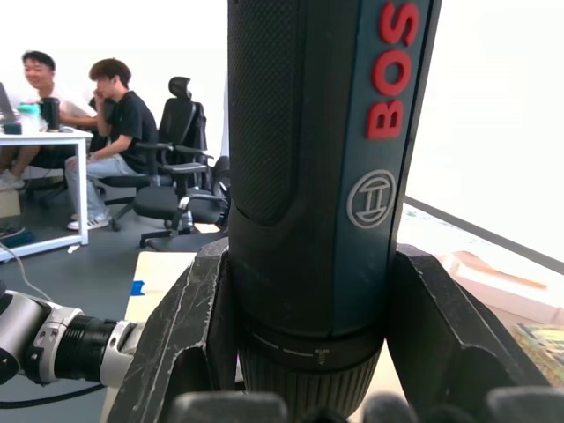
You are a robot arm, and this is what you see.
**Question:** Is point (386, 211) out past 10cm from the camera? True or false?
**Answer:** false

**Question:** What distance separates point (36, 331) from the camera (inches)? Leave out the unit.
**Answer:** 12.1

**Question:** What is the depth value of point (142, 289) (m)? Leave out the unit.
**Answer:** 0.536

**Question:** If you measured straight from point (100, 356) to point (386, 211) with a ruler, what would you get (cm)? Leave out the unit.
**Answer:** 32.8

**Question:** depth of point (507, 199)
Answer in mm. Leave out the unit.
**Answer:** 928

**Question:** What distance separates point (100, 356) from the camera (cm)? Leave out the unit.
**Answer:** 30.4

